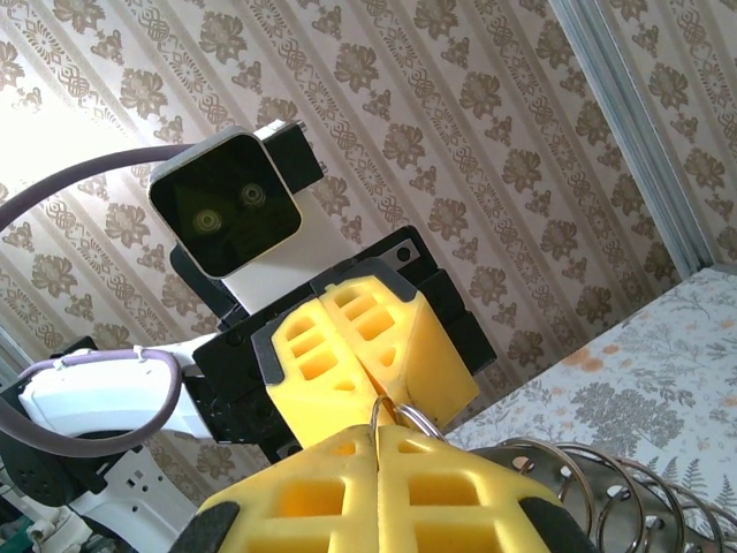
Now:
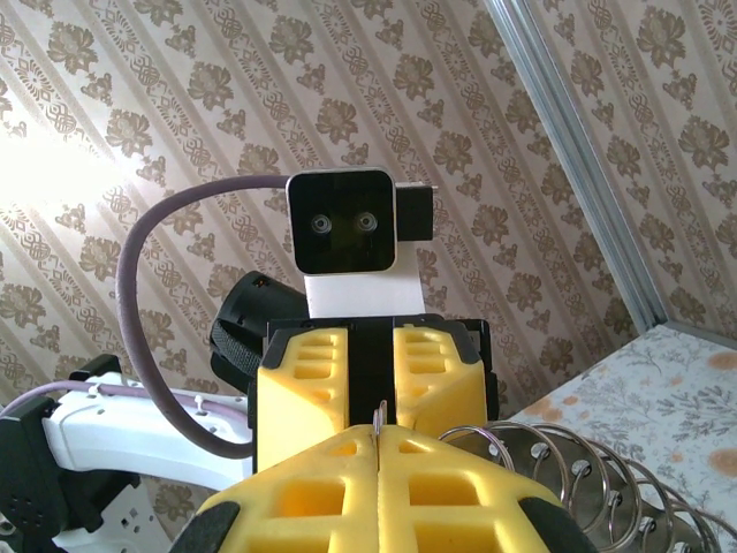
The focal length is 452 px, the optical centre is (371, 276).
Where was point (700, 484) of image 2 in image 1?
out of view
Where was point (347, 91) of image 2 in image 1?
[365, 34]
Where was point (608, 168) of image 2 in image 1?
[650, 101]
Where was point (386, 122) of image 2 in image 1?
[408, 66]
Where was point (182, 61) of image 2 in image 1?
[192, 12]
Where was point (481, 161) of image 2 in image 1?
[511, 103]
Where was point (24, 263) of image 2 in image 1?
[52, 233]
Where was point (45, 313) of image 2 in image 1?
[77, 283]
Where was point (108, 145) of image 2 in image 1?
[123, 107]
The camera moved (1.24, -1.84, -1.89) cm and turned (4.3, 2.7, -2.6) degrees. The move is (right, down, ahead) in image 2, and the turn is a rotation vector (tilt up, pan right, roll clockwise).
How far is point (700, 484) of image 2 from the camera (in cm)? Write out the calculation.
Same point in image 1: out of view, so can't triangulate
Depth ~ 48.2 cm
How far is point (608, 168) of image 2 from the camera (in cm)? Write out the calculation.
Same point in image 1: (650, 101)
Lens distortion: small
With the camera's turn undone = (650, 101) rotated by (-4.3, -2.7, 2.6) degrees = (622, 155)
Shift in x = 622 - 608 = 14 px
Pixels from centre = 622 - 371 = 251 px
Depth = (focal length * move right - pixels from centre * move ahead) / shift = (452 * 1.24 - 251 * (-1.89)) / 14 = (560.48 - (-474.39)) / 14 = 1034.87 / 14 = 73.9 cm
